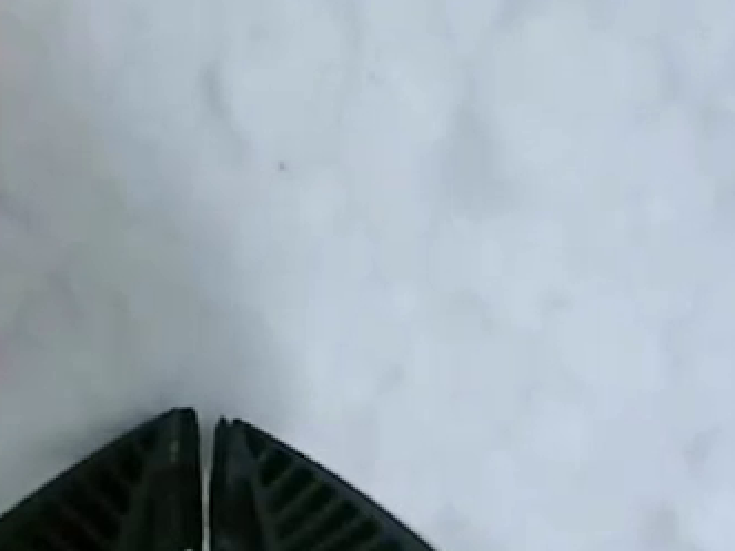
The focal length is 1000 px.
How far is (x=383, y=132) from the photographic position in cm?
11.3

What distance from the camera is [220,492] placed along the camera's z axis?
0.112 metres

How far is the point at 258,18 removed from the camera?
109 mm

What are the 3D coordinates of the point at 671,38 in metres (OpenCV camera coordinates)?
(0.033, -0.026, 0.116)

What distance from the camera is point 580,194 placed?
11.8 centimetres

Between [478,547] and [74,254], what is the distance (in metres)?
0.061

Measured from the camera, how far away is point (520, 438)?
123 millimetres

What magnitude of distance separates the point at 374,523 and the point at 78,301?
0.137ft

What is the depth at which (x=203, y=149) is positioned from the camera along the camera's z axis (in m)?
0.111

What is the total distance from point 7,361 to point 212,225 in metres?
0.029

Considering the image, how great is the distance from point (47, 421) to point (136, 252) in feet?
0.076

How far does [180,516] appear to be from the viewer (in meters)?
0.112

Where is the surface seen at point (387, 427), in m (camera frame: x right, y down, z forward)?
(0.002, 0.018, 0.121)

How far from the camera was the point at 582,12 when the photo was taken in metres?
0.114

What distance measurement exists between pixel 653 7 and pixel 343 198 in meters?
0.039

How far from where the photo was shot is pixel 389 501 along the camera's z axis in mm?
122

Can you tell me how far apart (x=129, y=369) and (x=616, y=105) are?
63 millimetres

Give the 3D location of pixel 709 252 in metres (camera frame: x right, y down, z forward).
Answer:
(0.039, -0.003, 0.122)
